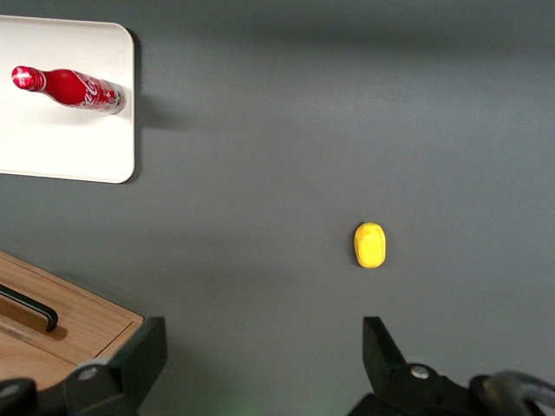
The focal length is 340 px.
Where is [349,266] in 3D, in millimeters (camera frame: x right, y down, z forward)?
(124, 106, 608)

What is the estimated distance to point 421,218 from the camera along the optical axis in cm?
58.5

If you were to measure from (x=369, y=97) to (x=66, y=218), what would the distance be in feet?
1.946

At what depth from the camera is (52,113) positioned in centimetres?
58.7

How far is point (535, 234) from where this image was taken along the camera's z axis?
22.78 inches

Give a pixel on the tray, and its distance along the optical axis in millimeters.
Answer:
(62, 143), 596 millimeters

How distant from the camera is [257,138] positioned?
575 millimetres

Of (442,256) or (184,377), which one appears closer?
(442,256)

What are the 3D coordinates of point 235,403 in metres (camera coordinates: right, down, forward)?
(-0.095, 0.401, 0.680)

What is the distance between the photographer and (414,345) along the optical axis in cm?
63.1

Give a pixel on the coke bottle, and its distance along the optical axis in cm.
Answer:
[75,88], 45.4 cm

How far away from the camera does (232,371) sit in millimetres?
666

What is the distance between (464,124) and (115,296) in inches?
27.90

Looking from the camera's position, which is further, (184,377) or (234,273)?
(184,377)

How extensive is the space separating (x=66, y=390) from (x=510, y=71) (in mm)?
671

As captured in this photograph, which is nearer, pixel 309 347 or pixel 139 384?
pixel 139 384

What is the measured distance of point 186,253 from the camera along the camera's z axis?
24.53 inches

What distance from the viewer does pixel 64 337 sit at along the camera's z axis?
52.2 cm

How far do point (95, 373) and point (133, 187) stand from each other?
0.559m
